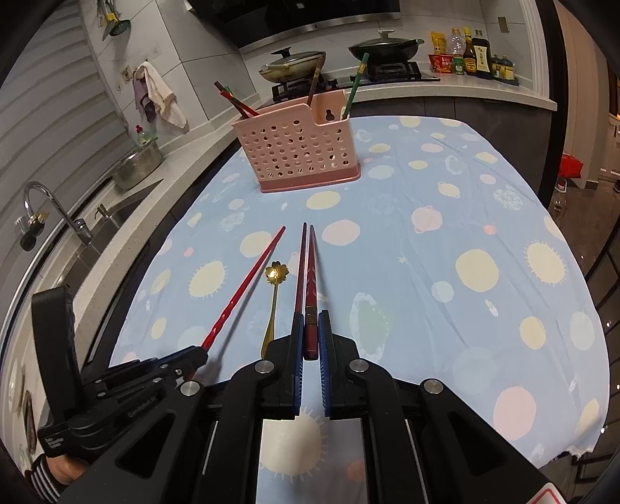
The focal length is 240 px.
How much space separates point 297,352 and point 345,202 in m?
0.283

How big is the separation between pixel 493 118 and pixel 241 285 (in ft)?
3.261

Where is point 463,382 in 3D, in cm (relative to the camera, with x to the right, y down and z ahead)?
(12.3, 9.8, 14.7)

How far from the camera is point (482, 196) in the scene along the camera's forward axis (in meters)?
0.273

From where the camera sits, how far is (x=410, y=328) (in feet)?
0.641

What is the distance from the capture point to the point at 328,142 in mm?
335

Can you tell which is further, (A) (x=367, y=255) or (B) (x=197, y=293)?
(B) (x=197, y=293)

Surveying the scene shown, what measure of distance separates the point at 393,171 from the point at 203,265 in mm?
337

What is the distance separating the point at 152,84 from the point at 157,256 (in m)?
0.808

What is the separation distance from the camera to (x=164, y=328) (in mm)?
275

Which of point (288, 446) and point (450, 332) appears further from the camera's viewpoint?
point (450, 332)

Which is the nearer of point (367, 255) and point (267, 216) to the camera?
point (367, 255)

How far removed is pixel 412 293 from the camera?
21.7cm

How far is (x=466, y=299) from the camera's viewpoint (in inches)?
7.60

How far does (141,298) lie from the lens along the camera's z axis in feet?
1.096

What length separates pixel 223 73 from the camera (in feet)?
2.752

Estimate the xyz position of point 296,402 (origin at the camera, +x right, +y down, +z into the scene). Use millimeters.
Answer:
(-5, 44, 65)
